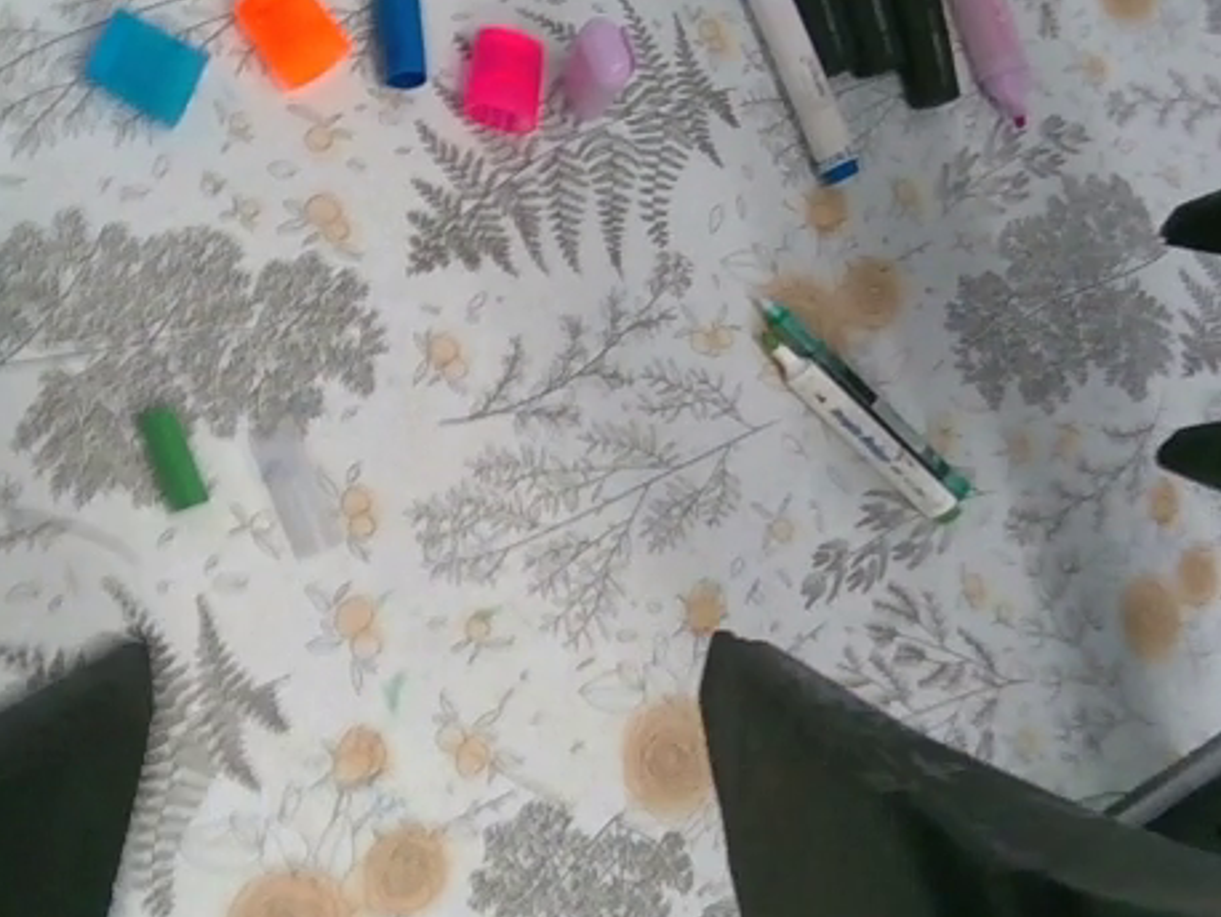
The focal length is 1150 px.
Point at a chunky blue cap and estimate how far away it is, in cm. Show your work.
Position in the image: (147, 65)
Endpoints: (95, 43), (195, 93)
Size in pixels = sqrt((195 - 95)^2 + (93 - 43)^2) = 112 px
Physical size ≈ 3.2 cm
Distance from the camera = focal length * physical size / size in pixels = 1150 * 3.2 / 112 = 32.9 cm
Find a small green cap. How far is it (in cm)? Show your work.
Position in the image: (169, 459)
Endpoints: (153, 407), (189, 507)
Size in pixels = sqrt((189 - 153)^2 + (507 - 407)^2) = 106 px
Physical size ≈ 3.2 cm
Distance from the camera = focal length * physical size / size in pixels = 1150 * 3.2 / 106 = 34.7 cm
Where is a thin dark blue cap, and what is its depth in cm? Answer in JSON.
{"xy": [401, 33], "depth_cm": 37.9}
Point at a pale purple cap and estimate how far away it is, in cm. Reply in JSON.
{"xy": [601, 59], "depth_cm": 37.7}
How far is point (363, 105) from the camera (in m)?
0.384
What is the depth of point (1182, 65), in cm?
55.8
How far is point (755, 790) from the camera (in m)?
0.128
